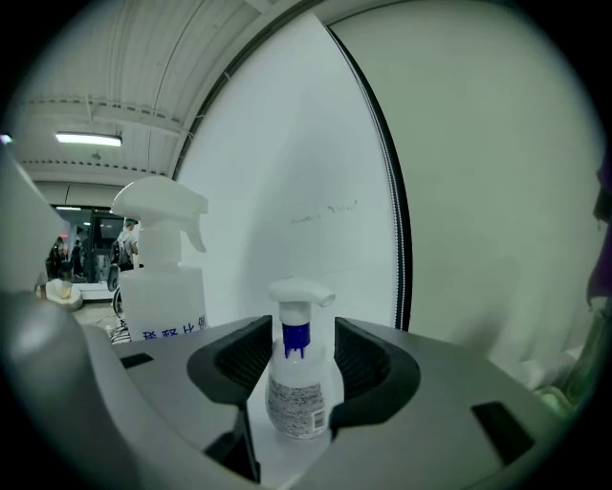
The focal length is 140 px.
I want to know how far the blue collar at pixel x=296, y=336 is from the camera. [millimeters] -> 87 mm.
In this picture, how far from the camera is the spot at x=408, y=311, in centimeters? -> 25.6 cm.
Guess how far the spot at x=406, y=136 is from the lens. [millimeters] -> 248 mm.
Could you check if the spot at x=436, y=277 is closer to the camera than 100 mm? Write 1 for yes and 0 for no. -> 0
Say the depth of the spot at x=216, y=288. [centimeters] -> 38.1 cm.
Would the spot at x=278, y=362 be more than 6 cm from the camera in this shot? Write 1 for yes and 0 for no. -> 1
